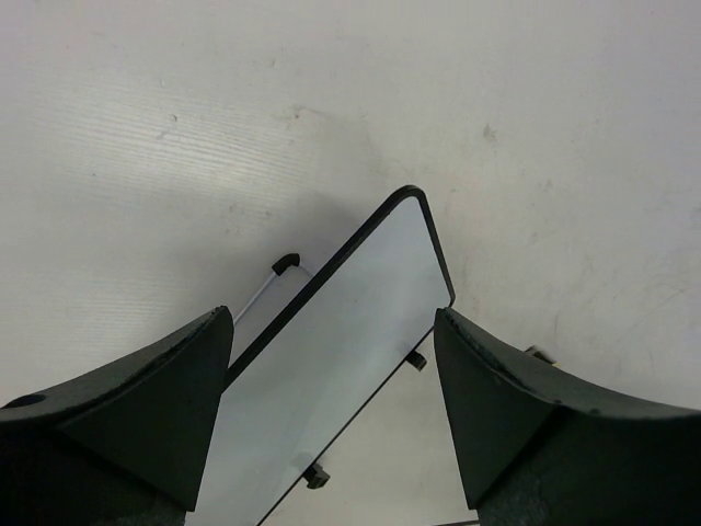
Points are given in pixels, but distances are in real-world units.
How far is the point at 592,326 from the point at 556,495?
1.734 feet

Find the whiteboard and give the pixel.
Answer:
(362, 307)

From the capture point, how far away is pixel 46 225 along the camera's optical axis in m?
0.316

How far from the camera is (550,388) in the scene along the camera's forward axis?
79 mm

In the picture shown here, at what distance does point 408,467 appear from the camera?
46.9cm

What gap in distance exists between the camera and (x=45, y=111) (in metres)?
0.303

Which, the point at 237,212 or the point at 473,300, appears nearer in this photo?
the point at 237,212

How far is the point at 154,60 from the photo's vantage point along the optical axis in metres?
0.319

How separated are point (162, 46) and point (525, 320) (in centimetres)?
44.0

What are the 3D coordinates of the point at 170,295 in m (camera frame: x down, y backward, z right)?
(0.023, -0.354, -0.147)

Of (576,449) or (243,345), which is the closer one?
(576,449)

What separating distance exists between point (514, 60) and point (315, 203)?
0.244 m

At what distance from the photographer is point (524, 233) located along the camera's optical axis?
463 millimetres

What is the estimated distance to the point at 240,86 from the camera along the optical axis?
34.2cm

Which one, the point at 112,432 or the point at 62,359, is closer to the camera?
the point at 112,432

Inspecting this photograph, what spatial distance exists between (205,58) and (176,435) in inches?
12.30

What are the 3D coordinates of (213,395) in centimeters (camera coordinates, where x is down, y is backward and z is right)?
(3.8, -12.8, -4.0)

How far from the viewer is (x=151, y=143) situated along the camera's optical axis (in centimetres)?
32.9
